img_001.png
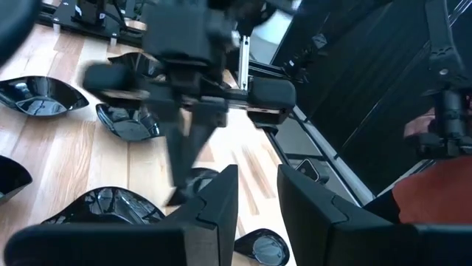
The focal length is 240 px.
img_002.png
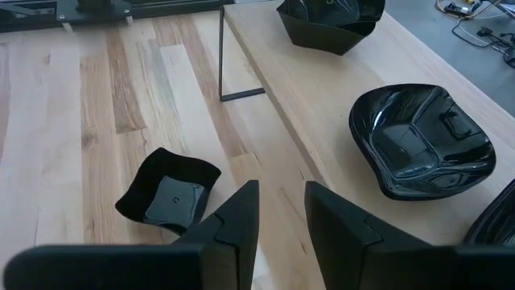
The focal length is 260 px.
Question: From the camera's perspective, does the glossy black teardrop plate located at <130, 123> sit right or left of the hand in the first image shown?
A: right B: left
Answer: B

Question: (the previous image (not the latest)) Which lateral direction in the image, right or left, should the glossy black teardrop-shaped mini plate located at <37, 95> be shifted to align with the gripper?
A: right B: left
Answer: A

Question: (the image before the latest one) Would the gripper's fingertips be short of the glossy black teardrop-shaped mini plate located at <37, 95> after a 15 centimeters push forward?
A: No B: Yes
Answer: B

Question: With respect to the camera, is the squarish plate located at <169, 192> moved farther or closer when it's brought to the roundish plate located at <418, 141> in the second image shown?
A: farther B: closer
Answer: B

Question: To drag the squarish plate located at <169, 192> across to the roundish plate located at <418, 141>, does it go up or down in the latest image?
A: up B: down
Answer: A

